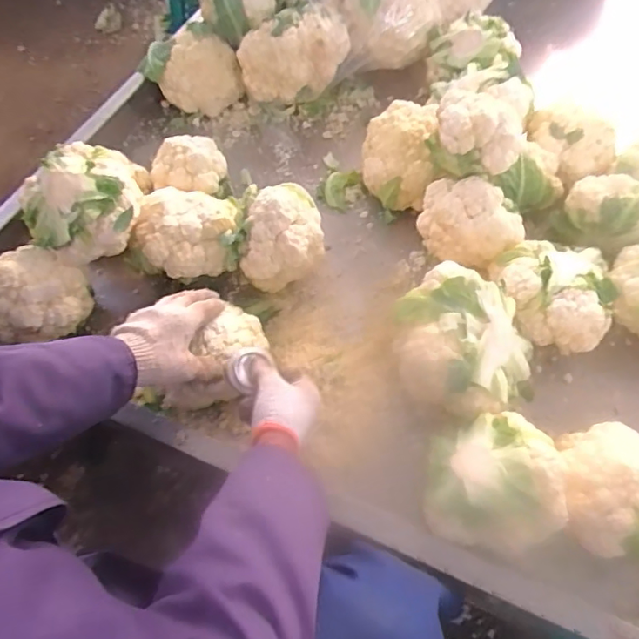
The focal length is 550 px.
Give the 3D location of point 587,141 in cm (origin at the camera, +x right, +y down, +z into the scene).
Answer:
(43.6, -29.0, 90.3)

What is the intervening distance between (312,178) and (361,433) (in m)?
0.477

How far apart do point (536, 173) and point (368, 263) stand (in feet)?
0.969

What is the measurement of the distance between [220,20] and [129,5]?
950mm

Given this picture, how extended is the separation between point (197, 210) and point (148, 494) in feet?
1.806

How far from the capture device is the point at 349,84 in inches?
43.53

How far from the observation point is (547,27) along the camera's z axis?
1.344 m

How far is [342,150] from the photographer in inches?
40.44

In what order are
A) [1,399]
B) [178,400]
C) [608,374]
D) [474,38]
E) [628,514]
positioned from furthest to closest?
[474,38] > [608,374] > [178,400] > [628,514] > [1,399]

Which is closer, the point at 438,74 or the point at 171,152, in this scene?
the point at 171,152

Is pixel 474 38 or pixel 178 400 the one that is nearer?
pixel 178 400

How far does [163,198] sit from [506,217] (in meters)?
0.490

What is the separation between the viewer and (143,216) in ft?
2.554

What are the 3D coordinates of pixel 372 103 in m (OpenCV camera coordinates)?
(0.105, -0.433, 1.109)

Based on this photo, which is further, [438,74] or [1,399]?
[438,74]

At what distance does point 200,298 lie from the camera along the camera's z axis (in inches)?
27.67

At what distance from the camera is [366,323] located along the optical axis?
81.6 cm

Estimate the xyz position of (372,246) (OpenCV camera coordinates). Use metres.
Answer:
(0.086, -0.118, 0.900)

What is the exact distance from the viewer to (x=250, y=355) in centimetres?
69.0

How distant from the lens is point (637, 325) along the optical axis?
0.757 meters

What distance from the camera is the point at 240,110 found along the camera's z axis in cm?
106.3

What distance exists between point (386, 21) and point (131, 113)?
50.1cm

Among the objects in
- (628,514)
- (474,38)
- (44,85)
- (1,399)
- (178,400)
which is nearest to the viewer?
(1,399)
